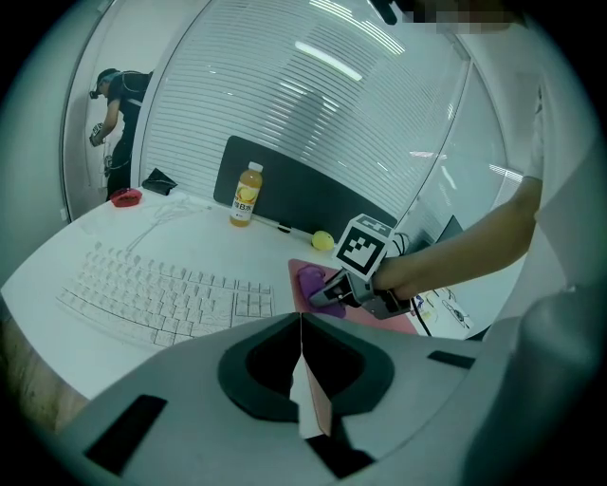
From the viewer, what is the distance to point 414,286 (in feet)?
0.575

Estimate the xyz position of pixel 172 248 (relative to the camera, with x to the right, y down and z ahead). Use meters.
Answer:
(-0.276, 0.009, 0.245)

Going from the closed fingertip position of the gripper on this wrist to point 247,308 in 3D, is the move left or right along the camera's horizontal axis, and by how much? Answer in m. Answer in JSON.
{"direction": "left", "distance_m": 0.092}

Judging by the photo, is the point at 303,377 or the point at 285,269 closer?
the point at 303,377

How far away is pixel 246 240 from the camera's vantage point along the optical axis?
393mm

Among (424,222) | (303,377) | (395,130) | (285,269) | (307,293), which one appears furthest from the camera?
(424,222)

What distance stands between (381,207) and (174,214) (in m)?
0.798

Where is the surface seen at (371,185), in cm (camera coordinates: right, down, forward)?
(29.8, -24.9, 55.0)

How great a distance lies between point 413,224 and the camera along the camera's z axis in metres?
0.696

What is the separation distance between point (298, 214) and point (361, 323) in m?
0.420

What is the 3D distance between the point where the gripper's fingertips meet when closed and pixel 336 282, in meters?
0.132

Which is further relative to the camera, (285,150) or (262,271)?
(285,150)

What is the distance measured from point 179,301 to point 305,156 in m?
0.526

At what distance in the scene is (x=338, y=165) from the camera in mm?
490

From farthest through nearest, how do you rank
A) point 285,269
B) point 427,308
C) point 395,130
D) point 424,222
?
point 424,222 → point 427,308 → point 395,130 → point 285,269

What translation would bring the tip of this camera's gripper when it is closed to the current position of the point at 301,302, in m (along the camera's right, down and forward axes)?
(-0.008, 0.073, 0.188)

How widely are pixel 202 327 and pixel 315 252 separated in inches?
16.80

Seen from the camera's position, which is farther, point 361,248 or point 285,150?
point 285,150

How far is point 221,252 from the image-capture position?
31.1cm

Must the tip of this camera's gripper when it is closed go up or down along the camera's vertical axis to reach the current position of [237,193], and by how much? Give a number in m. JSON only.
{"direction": "up", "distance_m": 0.200}

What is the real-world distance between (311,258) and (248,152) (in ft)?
1.330

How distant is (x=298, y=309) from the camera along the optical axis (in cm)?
27.7

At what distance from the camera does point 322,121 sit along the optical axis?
15.78 inches

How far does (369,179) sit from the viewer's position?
53.5 centimetres

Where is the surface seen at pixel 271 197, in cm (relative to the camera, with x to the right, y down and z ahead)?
(-10.6, -16.6, 49.5)

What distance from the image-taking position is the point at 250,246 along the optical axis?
0.385m

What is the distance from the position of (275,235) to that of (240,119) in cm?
41.6
